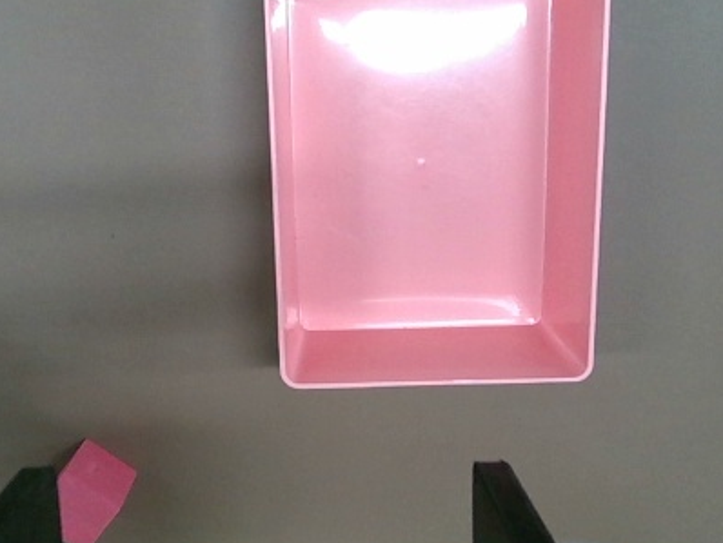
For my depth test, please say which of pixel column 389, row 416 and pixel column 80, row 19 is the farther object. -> Pixel column 389, row 416.
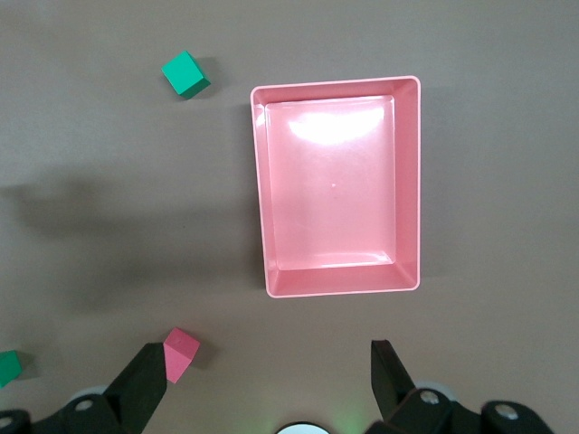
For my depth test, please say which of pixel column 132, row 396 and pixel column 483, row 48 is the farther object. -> Pixel column 483, row 48.
